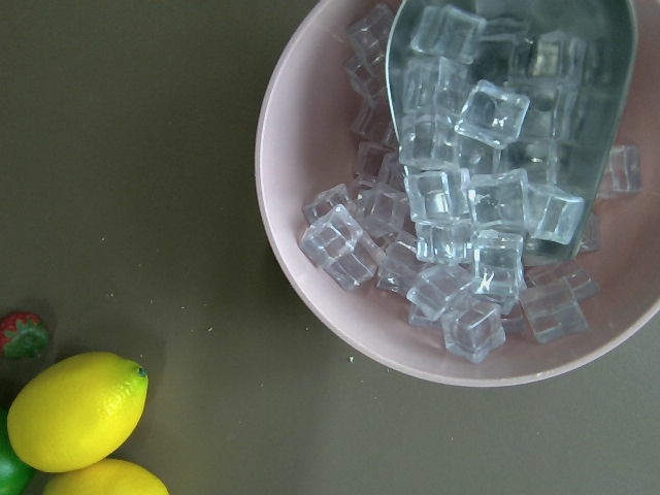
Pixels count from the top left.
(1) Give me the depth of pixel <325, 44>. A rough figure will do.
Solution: 23 centimetres
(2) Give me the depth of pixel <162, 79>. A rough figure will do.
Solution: 32 centimetres
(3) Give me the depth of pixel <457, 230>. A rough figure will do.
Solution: 22 centimetres
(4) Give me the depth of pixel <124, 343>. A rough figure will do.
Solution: 33 centimetres
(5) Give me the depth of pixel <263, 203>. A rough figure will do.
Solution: 22 centimetres
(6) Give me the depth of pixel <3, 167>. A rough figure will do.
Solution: 34 centimetres
